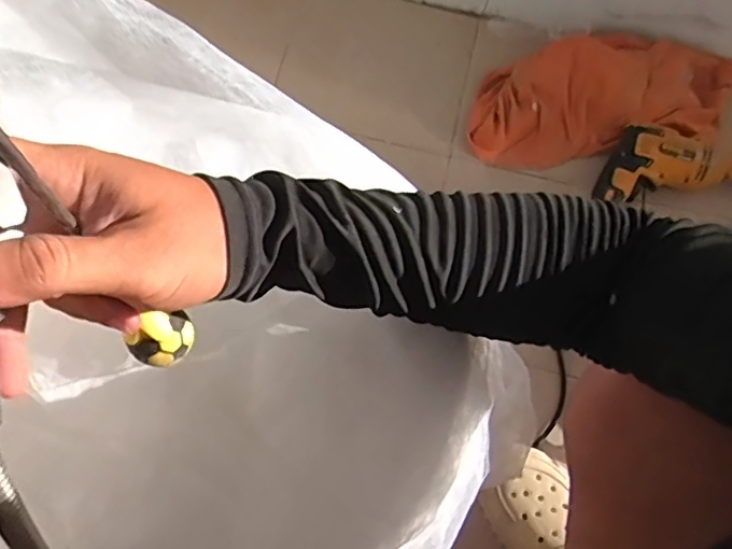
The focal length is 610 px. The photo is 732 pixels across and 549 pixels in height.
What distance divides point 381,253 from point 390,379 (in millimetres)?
88

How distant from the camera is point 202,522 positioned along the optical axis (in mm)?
337

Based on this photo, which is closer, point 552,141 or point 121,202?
point 121,202

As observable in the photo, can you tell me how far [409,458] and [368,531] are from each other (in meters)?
0.047

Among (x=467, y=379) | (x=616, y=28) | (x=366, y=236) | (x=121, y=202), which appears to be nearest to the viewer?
(x=121, y=202)

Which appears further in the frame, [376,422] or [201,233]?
[376,422]

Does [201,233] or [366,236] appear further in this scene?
[366,236]

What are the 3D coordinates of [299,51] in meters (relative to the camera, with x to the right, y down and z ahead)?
(-0.106, -0.356, 0.965)

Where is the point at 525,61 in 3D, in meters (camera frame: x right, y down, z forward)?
(0.250, -0.333, 0.964)

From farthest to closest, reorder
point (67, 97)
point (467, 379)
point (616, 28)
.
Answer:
point (616, 28) → point (467, 379) → point (67, 97)

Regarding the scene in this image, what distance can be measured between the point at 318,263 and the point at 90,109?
16.4 cm

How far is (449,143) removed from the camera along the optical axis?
950mm

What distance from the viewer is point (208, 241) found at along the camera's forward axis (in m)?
0.254

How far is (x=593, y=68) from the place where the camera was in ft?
3.049

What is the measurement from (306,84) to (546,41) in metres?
0.385

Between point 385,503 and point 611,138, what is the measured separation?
0.763m

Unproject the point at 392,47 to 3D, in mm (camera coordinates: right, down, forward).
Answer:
(40, -352, 947)

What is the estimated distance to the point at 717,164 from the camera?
928 millimetres

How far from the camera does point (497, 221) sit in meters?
0.341

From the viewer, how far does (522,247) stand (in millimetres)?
341

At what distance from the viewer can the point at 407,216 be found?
31.8 cm

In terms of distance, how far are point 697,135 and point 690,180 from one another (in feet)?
0.289

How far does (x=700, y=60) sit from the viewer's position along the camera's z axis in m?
0.951
